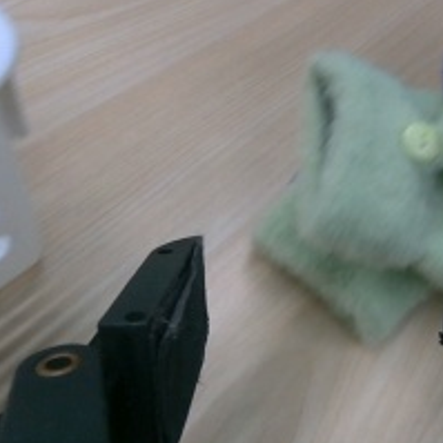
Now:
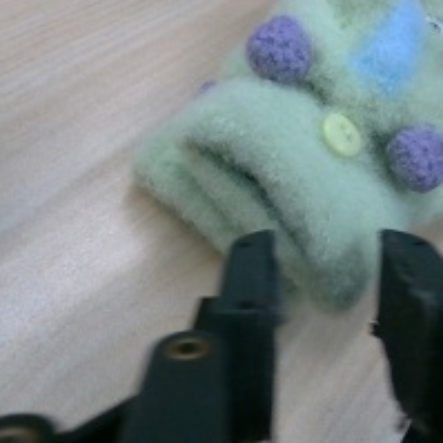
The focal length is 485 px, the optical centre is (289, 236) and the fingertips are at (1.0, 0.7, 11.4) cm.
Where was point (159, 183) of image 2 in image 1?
[274, 249]
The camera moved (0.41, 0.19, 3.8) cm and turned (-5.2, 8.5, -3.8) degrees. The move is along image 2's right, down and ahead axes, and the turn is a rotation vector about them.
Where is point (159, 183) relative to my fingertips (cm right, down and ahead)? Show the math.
Same point in image 1: (274, 249)
Lens distortion: small
Corrected for the turn = (274, 249) rotated by (5.2, -8.5, 3.8) degrees = (202, 201)
Shift in x = 202 - 159 = 43 px
Pixels from centre = 202 - 289 = -87 px
Depth = (focal length * move right - pixels from centre * move ahead) / shift = (485 * 0.41 - (-87) * 3.8) / 43 = (198.85 - (-330.6)) / 43 = 529.45 / 43 = 12.3 cm
Right of the camera = (x - centre x) * depth / focal length = (159 - 289) * 12.3 / 485 = -3.3 cm
Down from the camera = (y - centre y) * depth / focal length = (183 - 236) * 12.3 / 485 = -1.3 cm
Offset = (right, down, depth) - fingertips = (-3.3, -1.3, 12.3) - (1.0, 0.7, 11.4) = (-4.3, -2.0, 0.9) cm
Between the fingers? no
